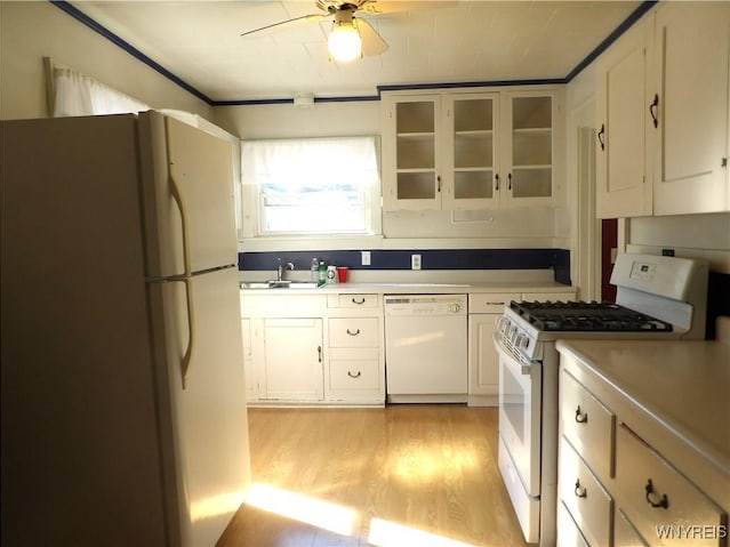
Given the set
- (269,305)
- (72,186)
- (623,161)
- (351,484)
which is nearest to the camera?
(72,186)

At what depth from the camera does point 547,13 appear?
2359 millimetres

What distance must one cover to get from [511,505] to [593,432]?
95cm

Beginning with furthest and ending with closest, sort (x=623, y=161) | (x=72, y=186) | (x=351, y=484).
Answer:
1. (x=351, y=484)
2. (x=623, y=161)
3. (x=72, y=186)

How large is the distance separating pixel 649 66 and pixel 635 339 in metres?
1.02

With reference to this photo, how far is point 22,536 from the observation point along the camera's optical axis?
176 cm

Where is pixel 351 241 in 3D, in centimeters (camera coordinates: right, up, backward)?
(-11, 26, -382)

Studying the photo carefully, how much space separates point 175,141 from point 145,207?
26 cm

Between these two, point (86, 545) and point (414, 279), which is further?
point (414, 279)

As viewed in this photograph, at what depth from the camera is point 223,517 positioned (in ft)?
6.53

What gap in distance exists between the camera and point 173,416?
5.36 feet

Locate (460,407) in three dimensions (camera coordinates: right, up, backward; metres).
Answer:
(0.70, -0.97, -3.37)

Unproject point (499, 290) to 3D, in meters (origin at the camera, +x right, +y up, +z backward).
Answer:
(0.95, -0.12, -3.28)

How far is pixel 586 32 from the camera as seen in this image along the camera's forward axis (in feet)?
8.53

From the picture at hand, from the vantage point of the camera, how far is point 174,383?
1634mm

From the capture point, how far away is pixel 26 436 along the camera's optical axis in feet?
5.62

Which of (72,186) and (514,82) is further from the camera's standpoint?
(514,82)

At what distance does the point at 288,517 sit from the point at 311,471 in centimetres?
40

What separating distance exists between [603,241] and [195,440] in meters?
2.81

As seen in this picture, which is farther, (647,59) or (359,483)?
(359,483)

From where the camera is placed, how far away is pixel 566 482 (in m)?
1.68

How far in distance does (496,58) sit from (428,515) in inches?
106

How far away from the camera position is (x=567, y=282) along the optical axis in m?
3.38
